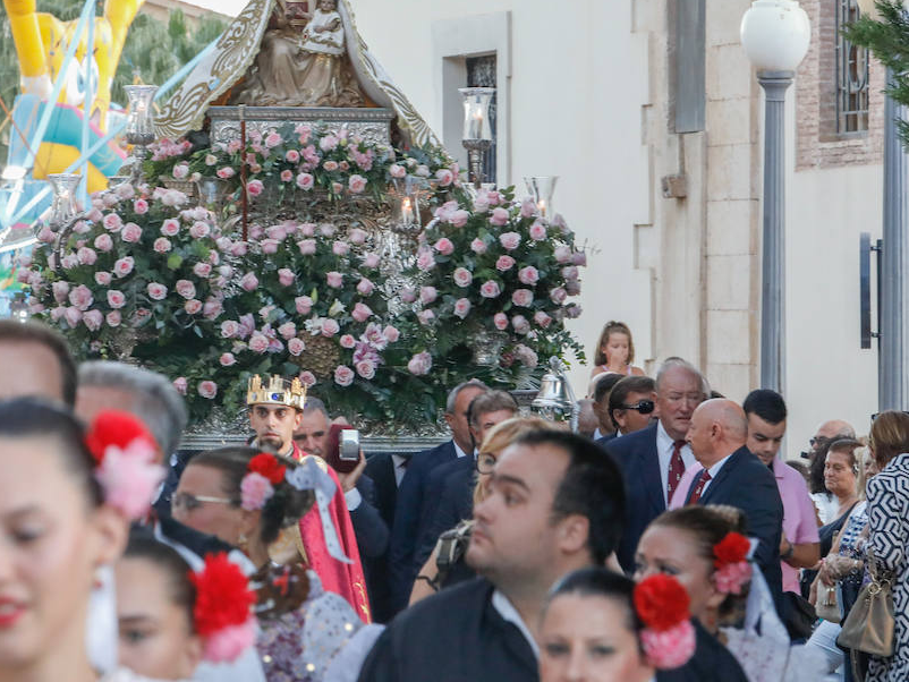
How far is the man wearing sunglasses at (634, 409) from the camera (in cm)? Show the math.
Edges: (631, 375), (631, 432)
Actual size ≈ 28.3 cm
Size in pixels = 432 - 375 = 57 px
Focal length ≈ 4450 px
Depth = focal length × actual size / size in pixels = 4450 × 28.3 / 57 = 2209.4 cm
